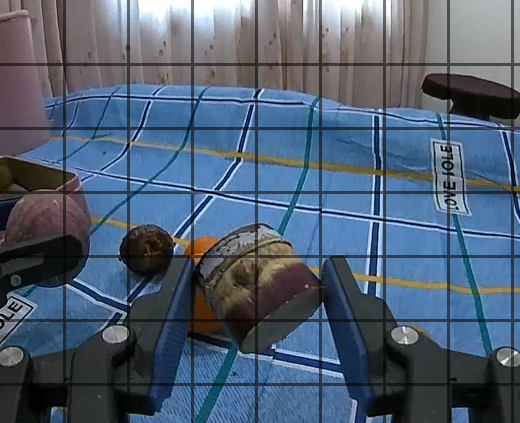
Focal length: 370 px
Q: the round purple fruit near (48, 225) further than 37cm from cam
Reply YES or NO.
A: NO
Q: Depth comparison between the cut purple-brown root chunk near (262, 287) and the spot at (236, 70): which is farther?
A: the spot at (236, 70)
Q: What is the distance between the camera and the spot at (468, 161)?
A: 33.6cm
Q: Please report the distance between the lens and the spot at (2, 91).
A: 41.0cm
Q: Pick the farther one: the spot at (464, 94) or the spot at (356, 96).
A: the spot at (356, 96)
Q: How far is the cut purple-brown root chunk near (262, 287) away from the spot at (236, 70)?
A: 141.3cm
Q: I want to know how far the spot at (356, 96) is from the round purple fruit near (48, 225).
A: 208.2cm
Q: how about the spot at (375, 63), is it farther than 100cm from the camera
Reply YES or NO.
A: YES
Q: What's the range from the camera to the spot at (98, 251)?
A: 26.9cm
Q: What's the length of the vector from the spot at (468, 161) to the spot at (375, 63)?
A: 182.4cm
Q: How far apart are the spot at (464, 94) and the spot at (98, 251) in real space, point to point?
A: 192.6cm
